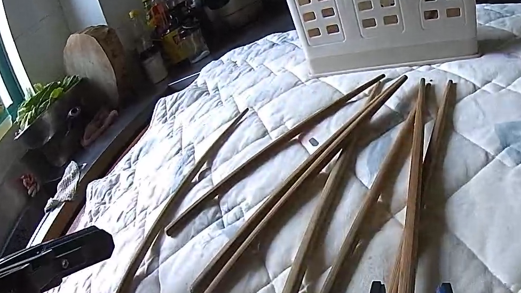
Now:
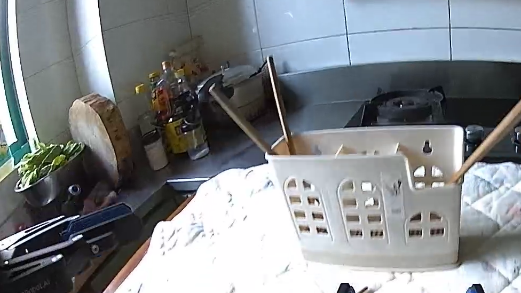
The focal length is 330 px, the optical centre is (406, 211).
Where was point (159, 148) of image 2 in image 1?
[158, 60]
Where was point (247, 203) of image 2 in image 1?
[252, 61]
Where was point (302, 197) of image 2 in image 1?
out of view
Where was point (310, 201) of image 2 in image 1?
out of view
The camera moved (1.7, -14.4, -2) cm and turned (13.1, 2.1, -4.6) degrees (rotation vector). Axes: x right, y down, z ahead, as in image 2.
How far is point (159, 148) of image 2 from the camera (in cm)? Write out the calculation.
Match in image 1: (158, 60)
Lens distortion: too large to triangulate
Estimated depth ≈ 74.4 cm
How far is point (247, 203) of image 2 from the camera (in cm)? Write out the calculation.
Match in image 1: (252, 61)
Lens distortion: too large to triangulate
Estimated depth ≈ 51.2 cm
